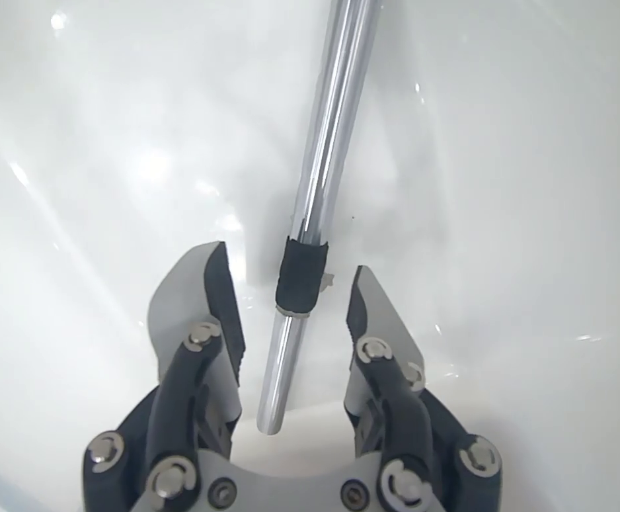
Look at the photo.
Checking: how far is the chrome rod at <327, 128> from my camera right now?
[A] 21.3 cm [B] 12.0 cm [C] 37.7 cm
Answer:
[B] 12.0 cm
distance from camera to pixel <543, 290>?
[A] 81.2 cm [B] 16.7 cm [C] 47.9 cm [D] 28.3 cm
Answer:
[B] 16.7 cm
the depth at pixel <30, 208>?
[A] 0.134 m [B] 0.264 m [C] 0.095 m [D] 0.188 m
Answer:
[A] 0.134 m
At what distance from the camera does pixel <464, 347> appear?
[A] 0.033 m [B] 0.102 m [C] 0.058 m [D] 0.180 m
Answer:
[D] 0.180 m
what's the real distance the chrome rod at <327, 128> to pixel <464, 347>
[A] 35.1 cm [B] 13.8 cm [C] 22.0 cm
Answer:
[B] 13.8 cm
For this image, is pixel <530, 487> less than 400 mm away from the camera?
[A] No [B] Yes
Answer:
[B] Yes
